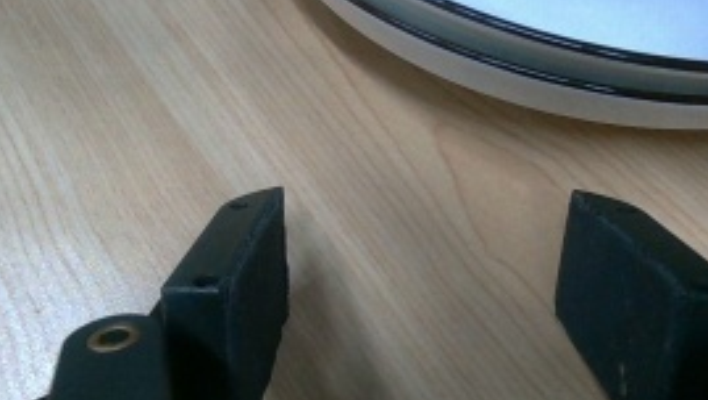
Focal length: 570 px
Between point (156, 251) and point (364, 43), which is nearer the lens?
point (156, 251)
which one is more distant point (319, 375) or point (151, 130)
point (151, 130)
Looking at this photo, what's the depth of point (375, 235) (cm)? Number only.
11.5
Is point (443, 203) at less than 30 cm from the camera? Return a boolean.
true
Tell me the distance from the viewpoint to point (106, 61). Measure in cm. Number only.
14.2
